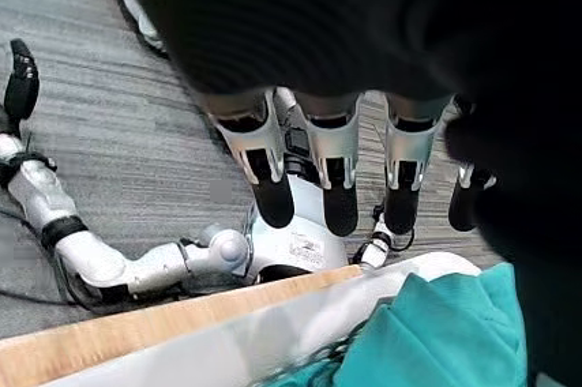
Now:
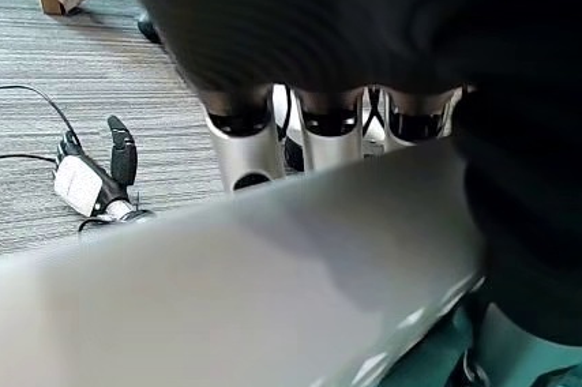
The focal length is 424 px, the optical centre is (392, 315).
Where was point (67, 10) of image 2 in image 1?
out of view
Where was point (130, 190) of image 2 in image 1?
[23, 123]
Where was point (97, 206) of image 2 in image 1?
out of view
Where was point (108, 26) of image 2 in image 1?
out of view
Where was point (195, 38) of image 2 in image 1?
on the gripper
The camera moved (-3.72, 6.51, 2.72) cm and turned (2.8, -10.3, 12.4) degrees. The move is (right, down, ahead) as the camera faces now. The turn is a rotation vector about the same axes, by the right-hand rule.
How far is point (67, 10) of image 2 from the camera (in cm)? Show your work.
Match in image 1: out of view, so can't triangulate
Depth ≈ 96.7 cm
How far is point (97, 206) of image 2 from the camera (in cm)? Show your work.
Match in image 1: out of view, so can't triangulate
Depth ≈ 69.5 cm
